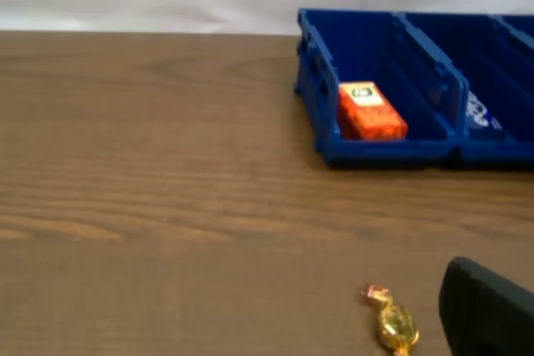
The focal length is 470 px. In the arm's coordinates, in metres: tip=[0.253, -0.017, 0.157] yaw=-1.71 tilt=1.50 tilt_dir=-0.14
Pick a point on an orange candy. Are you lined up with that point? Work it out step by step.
Orange candy: pixel (371, 110)
Going straight down, the gripper lands: below the picture
Gap right in the picture: about 0.122 m
Gap up in the picture: about 0.269 m
Picture right, in the arm's axes = (cos(yaw), sin(yaw)) = (cos(-1.71), sin(-1.71)) = (-0.139, -0.990)
Picture up, in the arm's axes = (-sin(yaw), cos(yaw)) = (0.990, -0.139)
Move = gap right * picture right + gap up * picture up = 0.122 * (-0.139, -0.990) + 0.269 * (0.990, -0.139) = (0.249, -0.158) m
Goal = tip + move = (0.253, -0.017) + (0.249, -0.158) = (0.502, -0.175) m
Distance to move = sqrt(0.249^2 + (-0.158)^2) = 0.295 m
Lined up (within 0.02 m)? 0.295 >= 0.02, so no
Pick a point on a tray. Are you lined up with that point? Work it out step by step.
Tray: pixel (387, 151)
Going straight down, the gripper lands: below the picture
Gap right in the picture: about 0.132 m
Gap up in the picture: about 0.243 m
Picture right, in the arm's axes = (cos(yaw), sin(yaw)) = (cos(-1.71), sin(-1.71)) = (-0.139, -0.990)
Picture up, in the arm's axes = (-sin(yaw), cos(yaw)) = (0.990, -0.139)
Move = gap right * picture right + gap up * picture up = 0.132 * (-0.139, -0.990) + 0.243 * (0.990, -0.139) = (0.222, -0.164) m
Goal = tip + move = (0.253, -0.017) + (0.222, -0.164) = (0.475, -0.181) m
Distance to move = sqrt(0.222^2 + (-0.164)^2) = 0.276 m
Lined up (within 0.02 m)? 0.276 >= 0.02, so no
